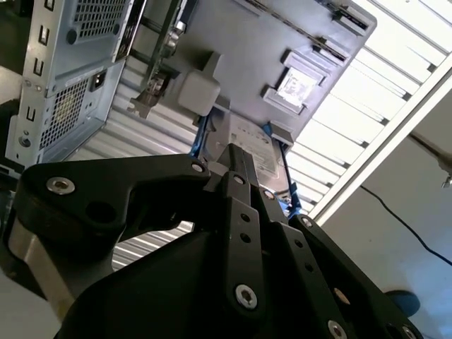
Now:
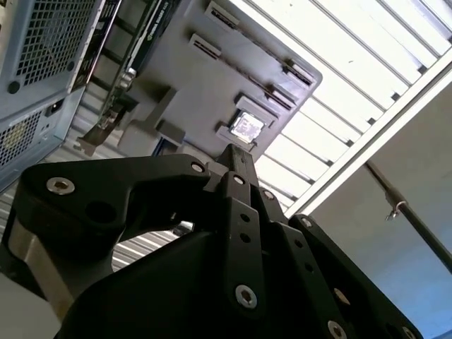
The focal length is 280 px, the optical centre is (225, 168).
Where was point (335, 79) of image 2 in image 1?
[390, 23]
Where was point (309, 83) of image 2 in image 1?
[365, 27]
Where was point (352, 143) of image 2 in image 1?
[410, 95]
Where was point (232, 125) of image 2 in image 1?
[280, 87]
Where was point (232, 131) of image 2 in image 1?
[280, 93]
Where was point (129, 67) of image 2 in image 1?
[178, 21]
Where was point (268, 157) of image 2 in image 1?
[317, 121]
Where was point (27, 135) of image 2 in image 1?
[75, 110]
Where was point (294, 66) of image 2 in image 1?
[349, 9]
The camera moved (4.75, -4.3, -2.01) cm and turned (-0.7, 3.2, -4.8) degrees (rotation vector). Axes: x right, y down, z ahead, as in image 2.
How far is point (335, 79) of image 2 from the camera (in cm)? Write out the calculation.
In image 1: (390, 23)
Lens distortion: small
Corrected for the turn = (390, 23) rotated by (0.7, -3.2, 4.8) degrees = (382, 37)
Parallax in x = 382 - 335 = 47 px
Pixels from centre = 382 - 225 = 157 px
Depth = (focal length * move right - pixels from centre * move ahead) / parallax = (280 * 4.75 - 157 * (-2.01)) / 47 = (1330 - (-315.57)) / 47 = 1645.57 / 47 = 35.0 cm
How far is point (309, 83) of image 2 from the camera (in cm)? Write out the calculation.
In image 1: (365, 27)
Lens distortion: small
Corrected for the turn = (365, 27) rotated by (0.7, -3.2, 4.8) degrees = (358, 38)
Parallax in x = 358 - 309 = 49 px
Pixels from centre = 358 - 225 = 133 px
Depth = (focal length * move right - pixels from centre * move ahead) / parallax = (280 * 4.75 - 133 * (-2.01)) / 49 = (1330 - (-267.33)) / 49 = 1597.33 / 49 = 32.6 cm
